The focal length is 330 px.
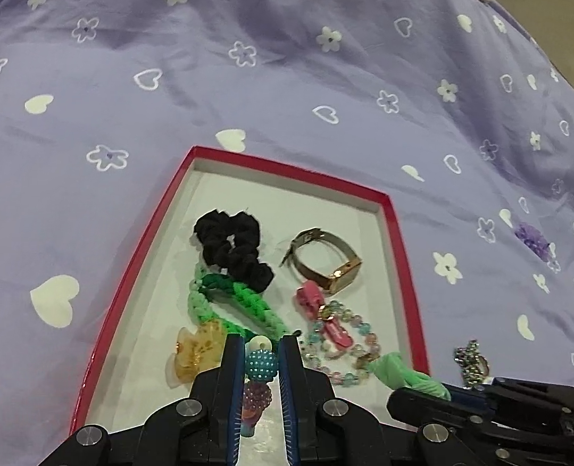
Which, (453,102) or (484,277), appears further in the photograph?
(453,102)

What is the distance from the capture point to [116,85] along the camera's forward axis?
1.114 ft

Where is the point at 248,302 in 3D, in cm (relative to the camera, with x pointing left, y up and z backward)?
(2.6, -4.6, -21.6)

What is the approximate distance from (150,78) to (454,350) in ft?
1.500

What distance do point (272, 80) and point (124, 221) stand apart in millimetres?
299

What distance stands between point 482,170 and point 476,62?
210 mm

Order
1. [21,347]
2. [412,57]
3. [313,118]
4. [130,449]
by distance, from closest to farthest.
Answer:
[130,449], [21,347], [313,118], [412,57]

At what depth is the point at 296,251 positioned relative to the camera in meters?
0.284

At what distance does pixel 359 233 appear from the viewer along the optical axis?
327 mm

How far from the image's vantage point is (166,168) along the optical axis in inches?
11.70

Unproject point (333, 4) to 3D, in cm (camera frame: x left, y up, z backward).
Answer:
(-8.1, 36.2, -42.4)

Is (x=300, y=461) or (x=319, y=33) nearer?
(x=300, y=461)

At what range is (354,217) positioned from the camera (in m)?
0.341

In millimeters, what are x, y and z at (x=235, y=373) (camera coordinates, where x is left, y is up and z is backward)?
(15, -42, -91)

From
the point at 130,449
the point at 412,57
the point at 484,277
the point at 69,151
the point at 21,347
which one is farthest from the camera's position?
the point at 412,57

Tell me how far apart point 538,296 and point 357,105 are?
1.311ft

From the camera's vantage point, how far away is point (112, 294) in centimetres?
19.8

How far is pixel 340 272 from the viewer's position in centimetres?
25.1

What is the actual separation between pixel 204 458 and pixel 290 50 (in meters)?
0.499

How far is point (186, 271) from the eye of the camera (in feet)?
0.777

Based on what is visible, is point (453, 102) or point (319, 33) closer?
point (319, 33)

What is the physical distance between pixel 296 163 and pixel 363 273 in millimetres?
152

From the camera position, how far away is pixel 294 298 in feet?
0.817
